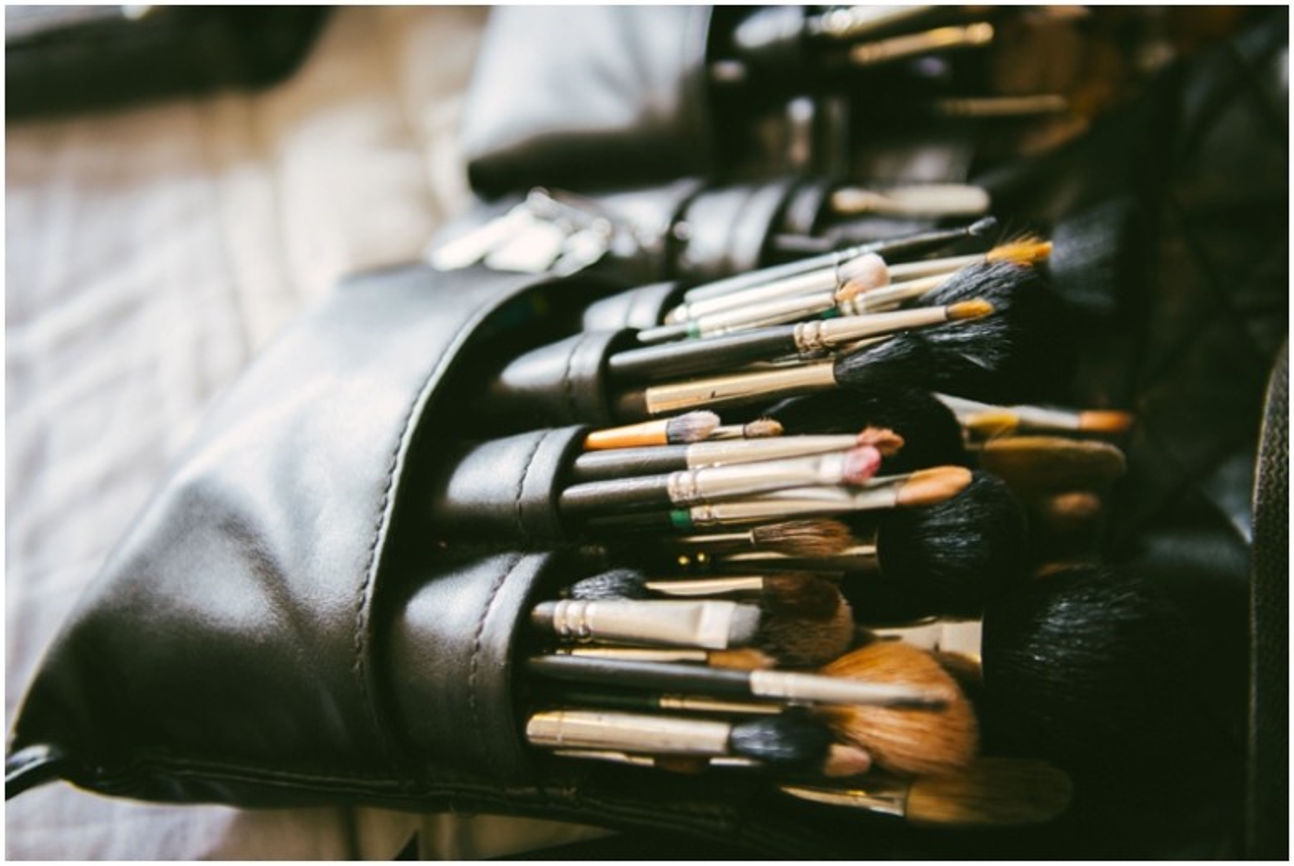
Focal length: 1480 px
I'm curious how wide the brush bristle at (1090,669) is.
5 cm
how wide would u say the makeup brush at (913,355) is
2 cm
